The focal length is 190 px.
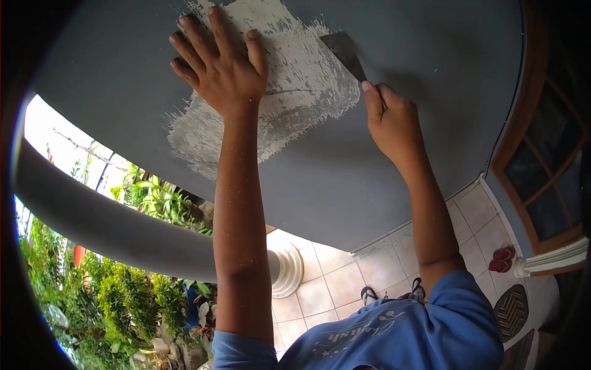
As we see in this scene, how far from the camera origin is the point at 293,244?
1.676m

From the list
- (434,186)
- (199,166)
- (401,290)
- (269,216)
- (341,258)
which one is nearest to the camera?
(434,186)

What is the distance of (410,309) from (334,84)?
0.385 meters

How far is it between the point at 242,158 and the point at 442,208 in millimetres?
307

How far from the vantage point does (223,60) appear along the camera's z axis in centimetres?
17.8

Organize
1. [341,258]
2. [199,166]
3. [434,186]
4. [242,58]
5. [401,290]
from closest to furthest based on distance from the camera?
1. [242,58]
2. [434,186]
3. [199,166]
4. [401,290]
5. [341,258]

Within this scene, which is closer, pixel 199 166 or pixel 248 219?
pixel 248 219

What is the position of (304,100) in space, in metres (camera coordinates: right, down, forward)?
(0.000, -0.148, 0.293)

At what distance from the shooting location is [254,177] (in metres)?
0.253

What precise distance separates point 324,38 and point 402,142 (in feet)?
0.548

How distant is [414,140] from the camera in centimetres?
20.8

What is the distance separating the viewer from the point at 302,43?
208mm

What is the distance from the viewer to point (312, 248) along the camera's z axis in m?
1.586

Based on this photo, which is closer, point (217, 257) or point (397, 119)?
point (397, 119)

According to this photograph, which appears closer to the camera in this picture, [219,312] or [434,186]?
[219,312]

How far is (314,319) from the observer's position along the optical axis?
1243 millimetres

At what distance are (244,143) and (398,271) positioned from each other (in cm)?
134.6

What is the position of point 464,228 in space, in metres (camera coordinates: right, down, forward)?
(1.154, 0.285, 0.974)

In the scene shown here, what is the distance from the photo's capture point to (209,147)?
310 mm

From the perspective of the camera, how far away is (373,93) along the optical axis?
0.212m

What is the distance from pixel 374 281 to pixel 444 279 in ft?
3.799

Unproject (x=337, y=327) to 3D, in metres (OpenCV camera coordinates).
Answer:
(0.059, 0.244, 0.265)

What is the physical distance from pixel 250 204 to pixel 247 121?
0.110 meters
